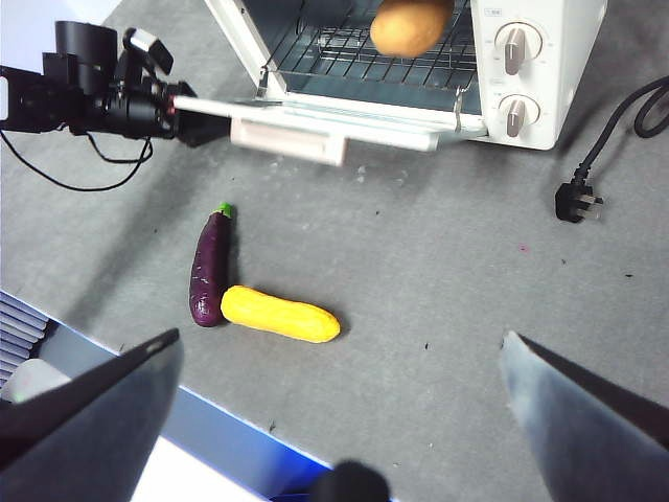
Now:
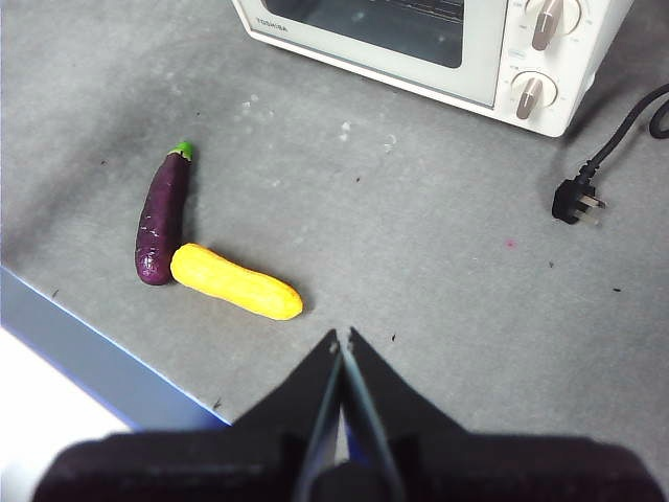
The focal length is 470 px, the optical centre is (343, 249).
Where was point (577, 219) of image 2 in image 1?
[581, 217]
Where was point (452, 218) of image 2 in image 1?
[466, 233]
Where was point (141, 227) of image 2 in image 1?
[193, 277]
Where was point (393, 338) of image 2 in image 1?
[426, 346]
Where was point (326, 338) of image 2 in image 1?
on the gripper
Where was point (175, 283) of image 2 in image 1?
[225, 323]
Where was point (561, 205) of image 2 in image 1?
[563, 207]
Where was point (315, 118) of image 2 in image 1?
[333, 167]
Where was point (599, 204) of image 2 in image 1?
[597, 200]
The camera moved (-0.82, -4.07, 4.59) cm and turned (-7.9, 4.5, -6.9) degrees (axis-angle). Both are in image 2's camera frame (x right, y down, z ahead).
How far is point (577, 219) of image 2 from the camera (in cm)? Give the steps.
Same point in image 1: (581, 217)
Lens distortion: small
Without the rotation = (581, 217) rotated by (7.9, -4.5, 6.9) degrees = (545, 180)
Parallax in y = 180 - 219 = -39 px
Pixels from centre = 180 - 249 = -69 px
Depth = (focal length * move down - pixels from centre * move ahead) / parallax = (470 * (-4.07) - (-69) * 4.59) / (-39) = (-1912.9 - (-316.71)) / (-39) = -1596.19 / (-39) = 40.9 cm
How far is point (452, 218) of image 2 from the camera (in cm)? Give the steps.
Same point in image 1: (466, 233)
Lens distortion: small
Without the rotation = (466, 233) rotated by (7.9, -4.5, 6.9) degrees = (433, 181)
Parallax in y = 181 - 218 = -37 px
Pixels from centre = 181 - 249 = -68 px
Depth = (focal length * move down - pixels from centre * move ahead) / parallax = (470 * (-4.07) - (-68) * 4.59) / (-37) = (-1912.9 - (-312.12)) / (-37) = -1600.78 / (-37) = 43.3 cm
